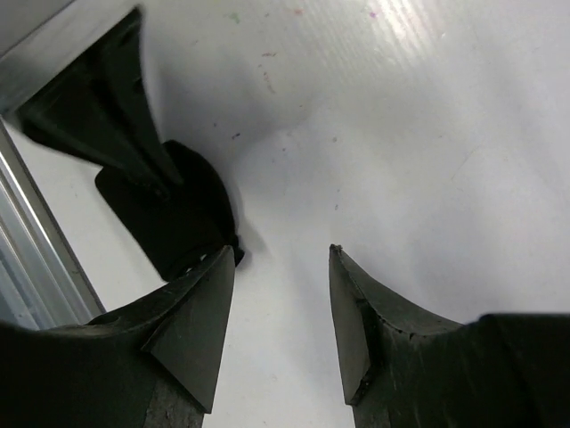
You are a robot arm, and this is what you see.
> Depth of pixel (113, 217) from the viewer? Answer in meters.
0.268 meters
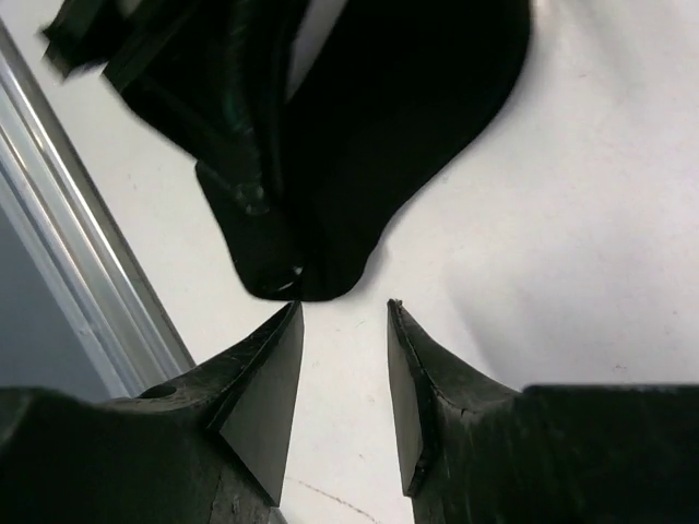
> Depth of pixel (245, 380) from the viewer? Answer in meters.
0.084 meters
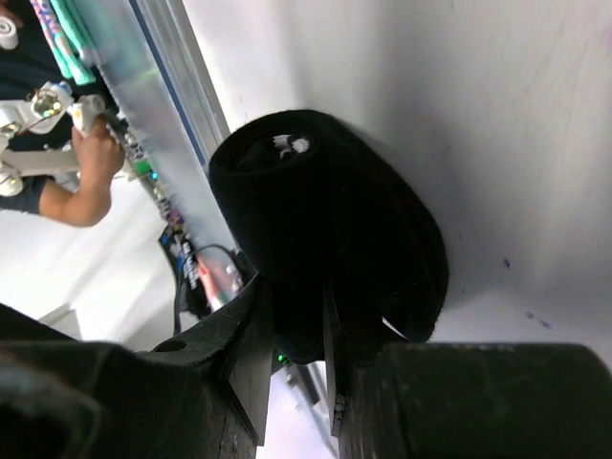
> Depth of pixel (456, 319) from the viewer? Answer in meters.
0.119 meters
